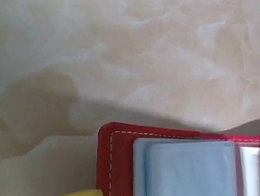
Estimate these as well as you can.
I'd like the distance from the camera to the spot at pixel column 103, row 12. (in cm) 15.1 centimetres
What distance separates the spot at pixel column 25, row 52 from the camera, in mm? 134 millimetres
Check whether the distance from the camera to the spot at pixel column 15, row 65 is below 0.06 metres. No
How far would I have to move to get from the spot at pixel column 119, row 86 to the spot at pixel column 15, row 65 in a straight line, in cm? 4.1 centimetres
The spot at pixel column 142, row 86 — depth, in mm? 156 millimetres
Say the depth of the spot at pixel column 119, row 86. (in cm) 15.1 centimetres
